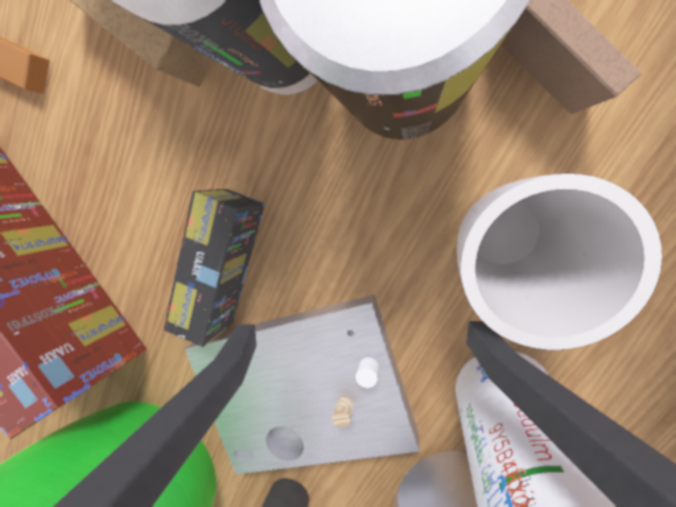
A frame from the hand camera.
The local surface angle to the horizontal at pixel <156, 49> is 1 degree.
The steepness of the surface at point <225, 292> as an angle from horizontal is 90 degrees.
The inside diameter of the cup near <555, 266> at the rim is 5.2 cm.
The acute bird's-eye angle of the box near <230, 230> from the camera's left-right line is 71 degrees.
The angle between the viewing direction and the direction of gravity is 17 degrees.
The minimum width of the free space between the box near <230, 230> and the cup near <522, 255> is 11.0 cm.
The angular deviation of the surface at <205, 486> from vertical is 14 degrees.
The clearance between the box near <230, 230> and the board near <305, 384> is 0.4 cm.
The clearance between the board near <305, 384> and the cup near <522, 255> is 5.5 cm.
